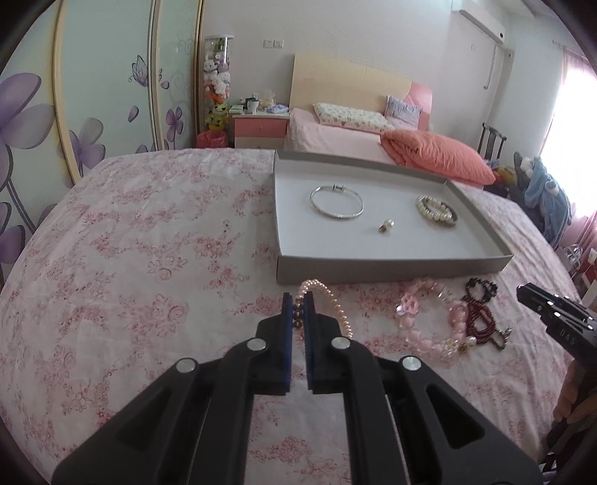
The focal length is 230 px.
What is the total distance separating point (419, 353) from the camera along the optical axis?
15.4cm

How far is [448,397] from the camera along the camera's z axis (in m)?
0.043

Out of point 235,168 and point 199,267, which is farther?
point 235,168

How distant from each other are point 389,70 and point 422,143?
1312 mm

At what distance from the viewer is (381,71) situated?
163.2 centimetres

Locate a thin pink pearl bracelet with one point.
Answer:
(330, 299)

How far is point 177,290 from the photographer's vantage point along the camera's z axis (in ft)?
0.561

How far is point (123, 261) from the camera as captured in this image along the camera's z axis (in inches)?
7.06

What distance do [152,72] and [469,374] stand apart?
166.4 cm

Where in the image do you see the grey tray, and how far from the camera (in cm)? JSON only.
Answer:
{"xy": [392, 266], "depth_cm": 18.4}

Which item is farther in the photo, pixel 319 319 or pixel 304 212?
pixel 304 212

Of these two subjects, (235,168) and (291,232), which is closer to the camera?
(291,232)

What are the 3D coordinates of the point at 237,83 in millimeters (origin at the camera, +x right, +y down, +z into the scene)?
(-547, -1467, 1681)

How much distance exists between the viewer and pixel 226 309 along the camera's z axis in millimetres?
167

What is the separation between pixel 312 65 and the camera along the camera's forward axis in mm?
1589

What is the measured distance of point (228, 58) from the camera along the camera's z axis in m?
1.410

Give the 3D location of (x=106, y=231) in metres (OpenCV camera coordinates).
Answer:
(-0.227, -0.014, 0.203)

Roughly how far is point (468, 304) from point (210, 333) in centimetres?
25.0

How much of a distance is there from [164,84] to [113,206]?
4.661ft
